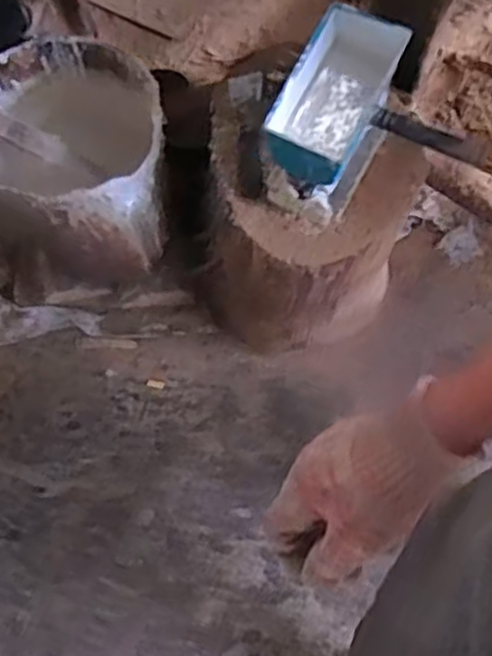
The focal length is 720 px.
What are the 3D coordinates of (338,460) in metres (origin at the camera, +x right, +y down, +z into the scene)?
(0.060, 0.085, 0.465)

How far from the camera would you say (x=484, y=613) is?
1.972 ft

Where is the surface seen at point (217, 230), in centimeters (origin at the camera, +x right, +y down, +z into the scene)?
(-4.8, -16.5, 120.7)

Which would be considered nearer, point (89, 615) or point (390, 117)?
point (390, 117)

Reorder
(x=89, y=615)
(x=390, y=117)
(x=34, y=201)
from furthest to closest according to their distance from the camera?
(x=89, y=615) > (x=34, y=201) > (x=390, y=117)

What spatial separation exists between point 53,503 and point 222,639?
37.7cm

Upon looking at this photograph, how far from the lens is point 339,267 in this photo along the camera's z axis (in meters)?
0.97

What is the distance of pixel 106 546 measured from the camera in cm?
127.7

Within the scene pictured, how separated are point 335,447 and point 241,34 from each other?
1.37 metres

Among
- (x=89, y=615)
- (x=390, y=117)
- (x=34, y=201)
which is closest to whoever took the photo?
(x=390, y=117)

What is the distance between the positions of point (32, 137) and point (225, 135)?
1.090 feet

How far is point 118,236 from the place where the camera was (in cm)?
112.5

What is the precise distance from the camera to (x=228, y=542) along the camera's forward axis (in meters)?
1.27

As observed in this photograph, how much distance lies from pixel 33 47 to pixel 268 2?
2.397ft

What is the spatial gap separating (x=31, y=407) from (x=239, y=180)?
25.60 inches

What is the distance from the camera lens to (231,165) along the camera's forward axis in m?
0.99

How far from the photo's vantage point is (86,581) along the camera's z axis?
1267mm

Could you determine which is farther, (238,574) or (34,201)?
(238,574)

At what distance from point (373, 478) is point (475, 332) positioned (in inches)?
37.63

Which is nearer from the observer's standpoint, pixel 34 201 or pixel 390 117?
pixel 390 117

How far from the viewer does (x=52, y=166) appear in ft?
3.81

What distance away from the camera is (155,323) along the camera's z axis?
1.38 m

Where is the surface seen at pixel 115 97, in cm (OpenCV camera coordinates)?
(-21.7, -38.6, 118.4)
